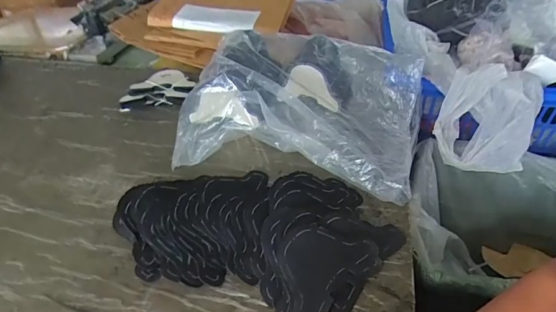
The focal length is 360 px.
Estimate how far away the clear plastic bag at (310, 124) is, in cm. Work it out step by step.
Edges: (183, 102), (416, 140)
Physical span ≈ 40.4 cm
Apparent span = √((416 - 183)² + (140 - 102)²) = 236 px
Distance = focal length × physical span / apparent span = 360 × 40.4 / 236 = 61.6 cm
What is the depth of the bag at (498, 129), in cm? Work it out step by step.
Edges: (439, 112), (538, 112)
Physical span ≈ 18.0 cm
Apparent span = 538 - 439 = 99 px
Distance = focal length × physical span / apparent span = 360 × 18.0 / 99 = 65.5 cm
